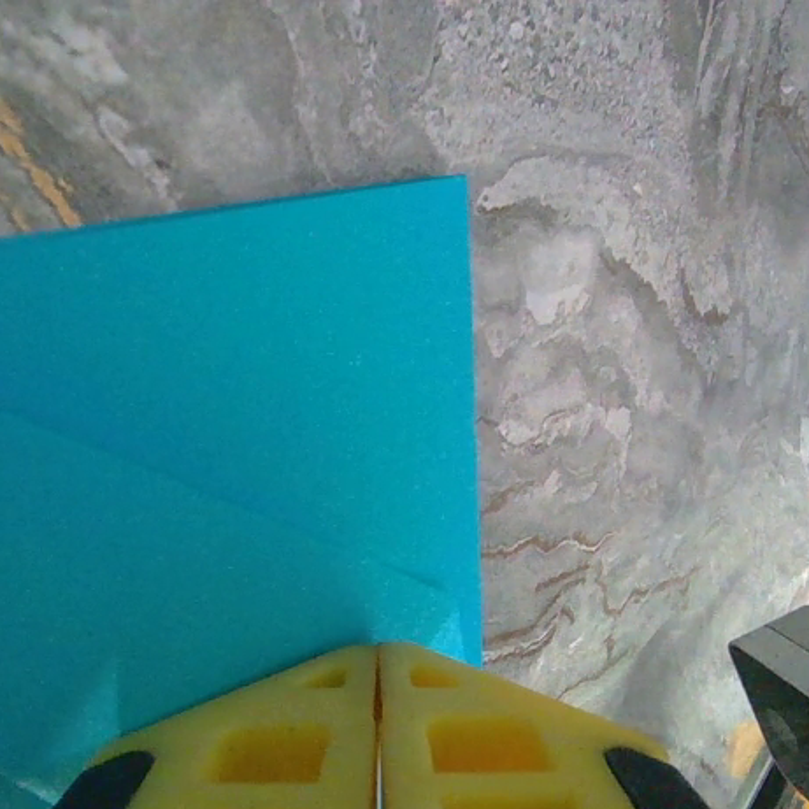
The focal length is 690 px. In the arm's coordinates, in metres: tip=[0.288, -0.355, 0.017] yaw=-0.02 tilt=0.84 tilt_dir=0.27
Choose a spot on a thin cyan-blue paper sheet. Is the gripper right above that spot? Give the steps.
Thin cyan-blue paper sheet: at (121, 469)
Going straight down, the gripper lands at: (355, 671)
Error right in the picture ~ -0.032 m
Error up in the picture ~ 0.037 m
Picture right, in the arm's axes = (cos(yaw), sin(yaw)) = (cos(-0.02), sin(-0.02)) = (1.000, -0.020)
Picture up, in the arm's axes = (-sin(yaw), cos(yaw)) = (0.020, 1.000)
Move = error right * picture right + error up * picture up = -0.032 * (1.000, -0.020) + 0.037 * (0.020, 1.000) = (-0.031, 0.038) m
Goal = tip + move = (0.288, -0.355) + (-0.031, 0.038) = (0.257, -0.317) m
Distance to move = sqrt((-0.031)**2 + 0.038**2) = 0.049 m
Lined up (within 0.02 m)? 0.049 >= 0.02, so no
